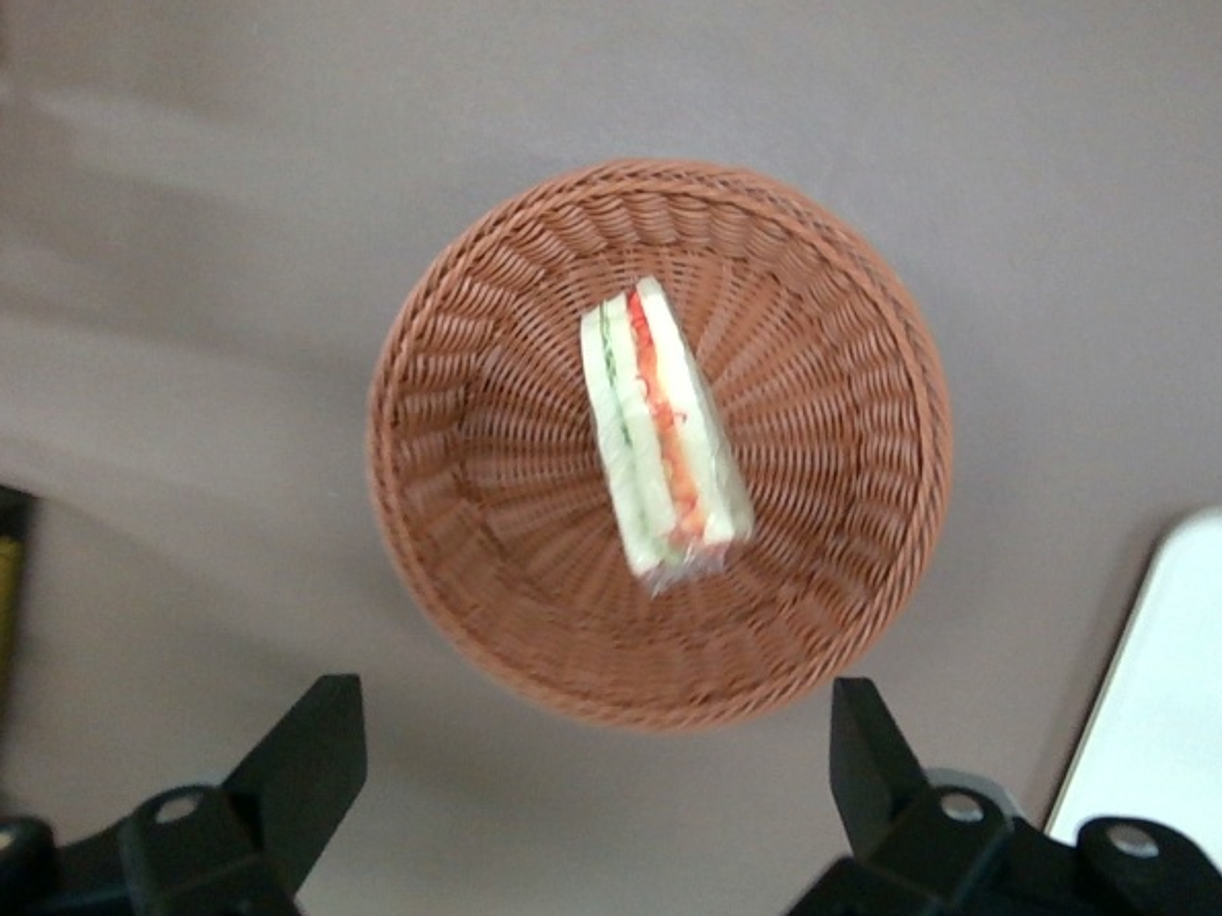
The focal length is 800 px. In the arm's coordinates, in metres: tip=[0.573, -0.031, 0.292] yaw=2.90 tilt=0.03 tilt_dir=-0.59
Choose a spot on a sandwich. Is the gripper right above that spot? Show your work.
Sandwich: at (662, 438)
Going straight down, the gripper lands at: (644, 494)
Offset right in the picture ≈ 0.007 m
Offset up in the picture ≈ 0.021 m
Picture right, in the arm's axes = (cos(yaw), sin(yaw)) = (cos(2.90), sin(2.90)) = (-0.971, 0.239)
Picture up, in the arm's axes = (-sin(yaw), cos(yaw)) = (-0.239, -0.971)
Move = offset right * picture right + offset up * picture up = 0.007 * (-0.971, 0.239) + 0.021 * (-0.239, -0.971) = (-0.012, -0.019) m
New position = tip + move = (0.573, -0.031) + (-0.012, -0.019) = (0.561, -0.050) m
Length of the move = sqrt((-0.012)^2 + (-0.019)^2) = 0.022 m
Lined up (within 0.02 m)? 0.022 >= 0.02, so no
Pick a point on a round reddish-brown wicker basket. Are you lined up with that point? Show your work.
Round reddish-brown wicker basket: at (465, 446)
Going straight down, the gripper lands at: (644, 494)
Offset right in the picture ≈ -0.107 m
Offset up in the picture ≈ 0.003 m
Picture right, in the arm's axes = (cos(yaw), sin(yaw)) = (cos(2.90), sin(2.90)) = (-0.971, 0.239)
Picture up, in the arm's axes = (-sin(yaw), cos(yaw)) = (-0.239, -0.971)
Move = offset right * picture right + offset up * picture up = -0.107 * (-0.971, 0.239) + 0.003 * (-0.239, -0.971) = (0.103, -0.028) m
New position = tip + move = (0.573, -0.031) + (0.103, -0.028) = (0.676, -0.059) m
Length of the move = sqrt(0.103^2 + (-0.028)^2) = 0.107 m
Lined up (within 0.02 m)? 0.107 >= 0.02, so no
